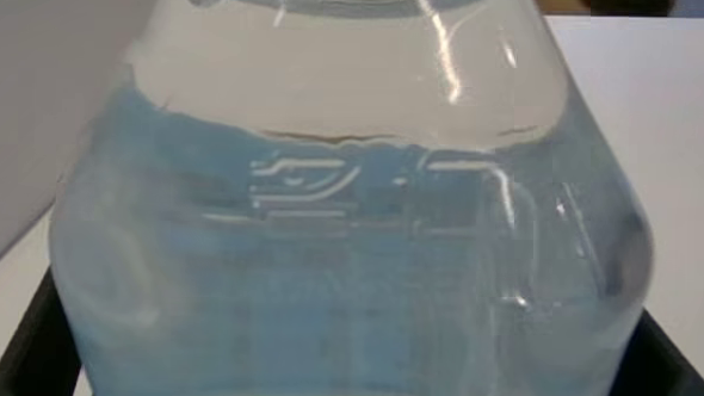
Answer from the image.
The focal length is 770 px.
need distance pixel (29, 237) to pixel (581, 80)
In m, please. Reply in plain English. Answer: The straight-line distance between pixel (29, 237) and pixel (581, 80) is 0.373 m.
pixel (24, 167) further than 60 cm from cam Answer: No.
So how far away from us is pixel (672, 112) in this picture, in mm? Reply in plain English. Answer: The distance from the camera to pixel (672, 112) is 490 mm.
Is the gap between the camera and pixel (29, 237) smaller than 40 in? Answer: Yes.
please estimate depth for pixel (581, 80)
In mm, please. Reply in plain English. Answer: Seen from the camera, pixel (581, 80) lies at a depth of 532 mm.
